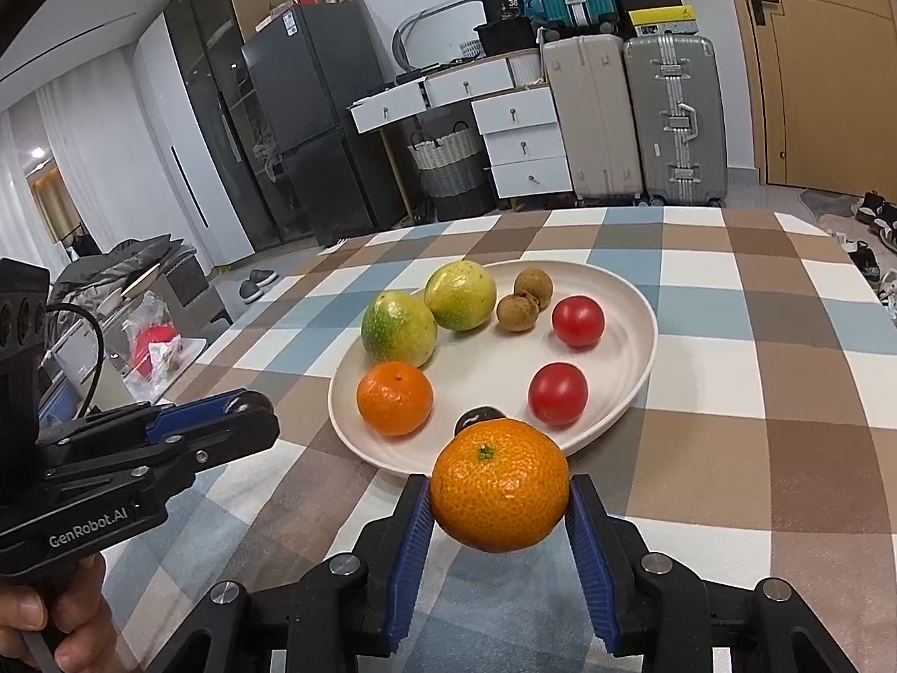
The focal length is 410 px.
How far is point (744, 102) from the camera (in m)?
1.303
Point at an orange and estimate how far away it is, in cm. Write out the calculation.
Position in the image: (498, 484)
Edges: (438, 455), (563, 517)
Size in pixels = √((563 − 438)² + (517 − 455)²) = 140 px
Physical size ≈ 4.0 cm
Distance from the camera = focal length × physical size ÷ size in pixels = 410 × 4.0 ÷ 140 = 11.7 cm
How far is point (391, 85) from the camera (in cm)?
148.0
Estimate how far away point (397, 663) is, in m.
0.134
